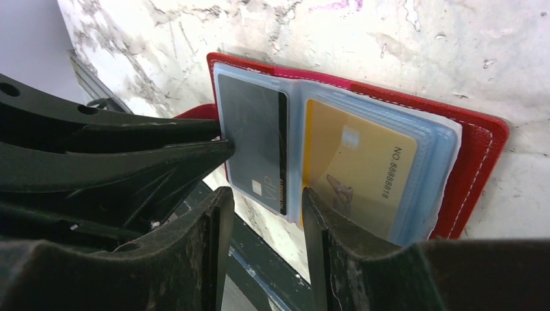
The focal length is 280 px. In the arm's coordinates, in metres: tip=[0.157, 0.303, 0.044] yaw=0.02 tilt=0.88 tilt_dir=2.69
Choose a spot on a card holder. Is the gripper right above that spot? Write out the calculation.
Card holder: pixel (484, 127)
Where the gripper would land: (294, 177)
Error right in the picture ≈ 0.078 m
Error up in the picture ≈ 0.052 m
Picture right, in the arm's axes = (cos(yaw), sin(yaw)) = (cos(0.02), sin(0.02)) = (1.000, 0.020)
Picture up, in the arm's axes = (-sin(yaw), cos(yaw)) = (-0.020, 1.000)
Move = error right * picture right + error up * picture up = 0.078 * (1.000, 0.020) + 0.052 * (-0.020, 1.000) = (0.077, 0.054) m
Target = tip + move = (0.157, 0.303) + (0.077, 0.054) = (0.234, 0.357) m
Distance to move = sqrt(0.077^2 + 0.054^2) = 0.094 m
Lined up (within 0.02 m)? 0.094 >= 0.02, so no
